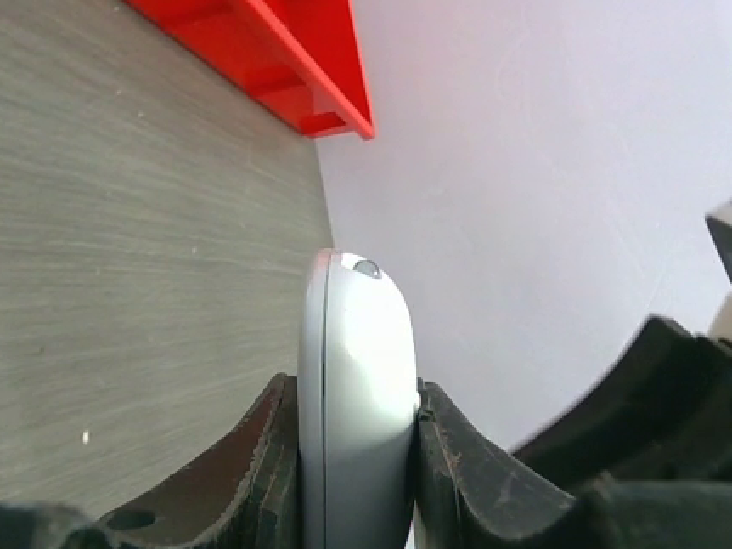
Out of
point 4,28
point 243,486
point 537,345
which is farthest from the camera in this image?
point 537,345

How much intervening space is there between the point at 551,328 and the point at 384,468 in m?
0.714

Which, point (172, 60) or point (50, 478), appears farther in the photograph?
point (172, 60)

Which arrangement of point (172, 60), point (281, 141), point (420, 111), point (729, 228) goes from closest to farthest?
point (729, 228) → point (172, 60) → point (281, 141) → point (420, 111)

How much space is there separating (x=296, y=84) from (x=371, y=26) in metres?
0.338

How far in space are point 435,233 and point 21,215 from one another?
0.581 metres

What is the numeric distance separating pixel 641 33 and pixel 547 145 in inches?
6.55

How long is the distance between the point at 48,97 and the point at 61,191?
4.7 centimetres

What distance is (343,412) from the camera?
0.335 feet

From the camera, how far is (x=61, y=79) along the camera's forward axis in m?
0.340

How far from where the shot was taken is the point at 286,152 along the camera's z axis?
693 millimetres

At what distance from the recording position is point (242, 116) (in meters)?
0.582

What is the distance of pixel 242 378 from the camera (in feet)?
1.553

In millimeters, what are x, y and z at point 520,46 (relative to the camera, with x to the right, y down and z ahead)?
(187, -274, 816)

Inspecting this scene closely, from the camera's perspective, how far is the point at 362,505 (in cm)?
10.1

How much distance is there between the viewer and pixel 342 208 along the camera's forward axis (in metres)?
0.846

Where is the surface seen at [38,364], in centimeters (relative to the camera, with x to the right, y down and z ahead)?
(-13.8, 3.8, 27.8)

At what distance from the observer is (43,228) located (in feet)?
0.985

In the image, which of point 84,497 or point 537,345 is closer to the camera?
point 84,497

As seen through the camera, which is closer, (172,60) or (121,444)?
(121,444)

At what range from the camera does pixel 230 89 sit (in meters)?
0.566

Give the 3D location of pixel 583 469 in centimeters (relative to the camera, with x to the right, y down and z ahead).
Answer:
(8.4, 7.6, 25.2)
